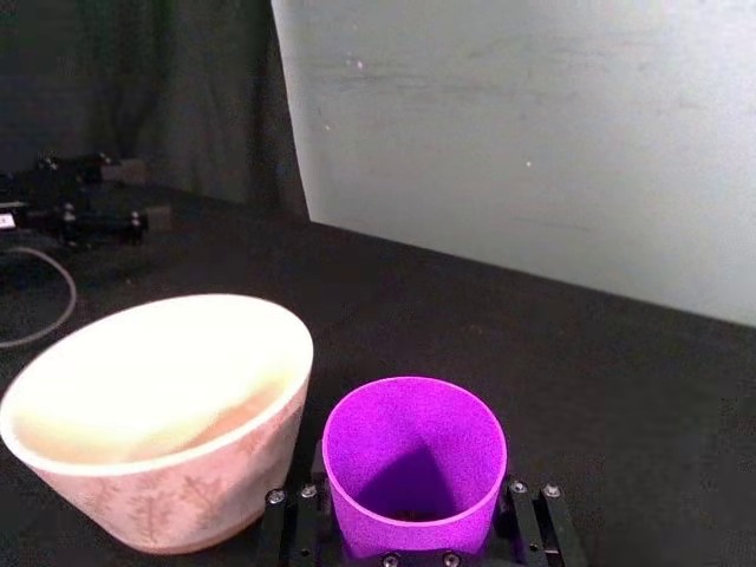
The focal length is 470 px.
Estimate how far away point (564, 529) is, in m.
0.125
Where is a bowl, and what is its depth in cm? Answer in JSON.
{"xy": [158, 418], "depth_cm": 27.1}
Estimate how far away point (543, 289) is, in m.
0.428
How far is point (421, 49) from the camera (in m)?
0.746
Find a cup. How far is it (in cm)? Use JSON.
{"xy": [416, 448], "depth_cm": 16.5}
